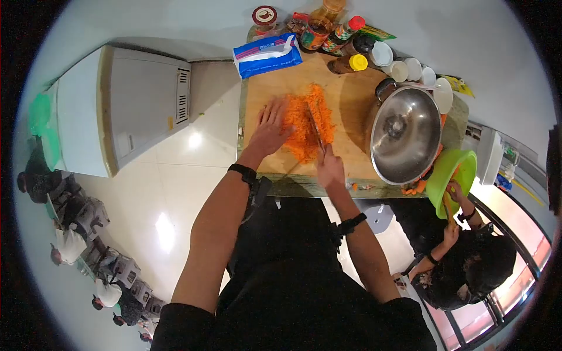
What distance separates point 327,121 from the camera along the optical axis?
20.58 inches

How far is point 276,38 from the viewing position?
1.209 ft

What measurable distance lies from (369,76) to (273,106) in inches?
13.10

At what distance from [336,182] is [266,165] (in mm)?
242

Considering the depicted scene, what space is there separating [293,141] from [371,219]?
3.277 feet

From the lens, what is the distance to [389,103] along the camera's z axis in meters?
0.534

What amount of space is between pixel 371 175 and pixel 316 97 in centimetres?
38.8

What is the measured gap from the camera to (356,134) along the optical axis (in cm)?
58.1

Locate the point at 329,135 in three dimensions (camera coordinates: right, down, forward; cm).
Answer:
(13.3, -11.1, 53.9)

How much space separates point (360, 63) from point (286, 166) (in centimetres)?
38.7

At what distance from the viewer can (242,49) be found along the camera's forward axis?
1.243 ft

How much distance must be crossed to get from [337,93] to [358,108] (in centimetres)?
9.2

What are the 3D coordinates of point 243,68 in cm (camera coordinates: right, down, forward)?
(-11.2, -26.9, 40.5)

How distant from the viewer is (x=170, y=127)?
919mm

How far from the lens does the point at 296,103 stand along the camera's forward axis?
51.1 centimetres

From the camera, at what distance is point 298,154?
0.562 meters

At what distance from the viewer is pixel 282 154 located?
56.6 cm

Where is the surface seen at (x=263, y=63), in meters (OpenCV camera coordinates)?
(-0.060, -0.274, 0.400)
